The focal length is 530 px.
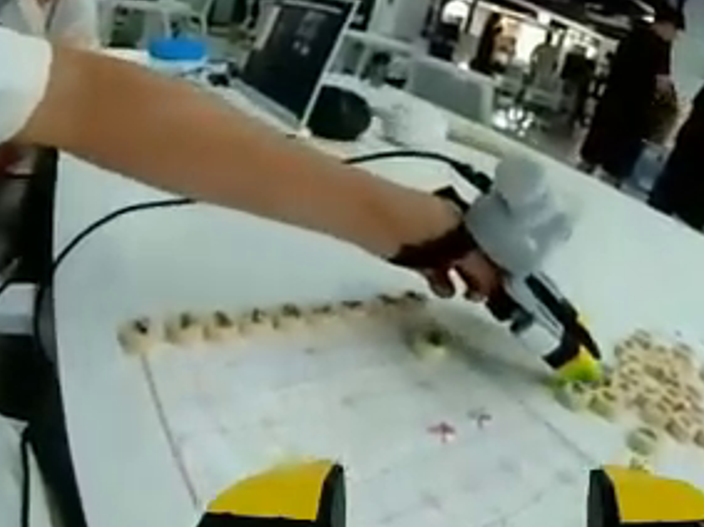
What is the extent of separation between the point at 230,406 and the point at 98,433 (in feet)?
0.292

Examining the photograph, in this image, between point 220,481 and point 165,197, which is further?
point 165,197

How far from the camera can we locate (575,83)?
437.4 cm

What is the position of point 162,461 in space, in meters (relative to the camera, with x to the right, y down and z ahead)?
(-0.112, 0.112, 0.273)

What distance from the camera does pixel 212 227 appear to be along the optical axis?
1.787 ft

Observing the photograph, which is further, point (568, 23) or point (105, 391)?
point (568, 23)

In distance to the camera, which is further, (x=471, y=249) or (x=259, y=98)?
(x=259, y=98)

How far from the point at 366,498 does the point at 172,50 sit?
1419mm

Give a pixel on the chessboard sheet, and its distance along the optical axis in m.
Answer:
(406, 495), 0.284 m

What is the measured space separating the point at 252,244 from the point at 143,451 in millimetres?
285

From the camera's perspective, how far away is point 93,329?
0.357 m

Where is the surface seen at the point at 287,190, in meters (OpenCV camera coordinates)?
(-0.048, -0.052, 0.380)

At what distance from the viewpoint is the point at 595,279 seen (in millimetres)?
626

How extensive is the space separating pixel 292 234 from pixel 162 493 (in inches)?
14.05

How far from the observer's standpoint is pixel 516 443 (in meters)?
0.337

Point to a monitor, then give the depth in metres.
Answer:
(297, 53), 0.922 metres

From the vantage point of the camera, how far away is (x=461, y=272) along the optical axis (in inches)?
15.66

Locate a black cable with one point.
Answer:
[28,500]

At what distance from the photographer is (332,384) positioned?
36.5cm

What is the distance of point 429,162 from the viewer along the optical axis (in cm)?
96.7
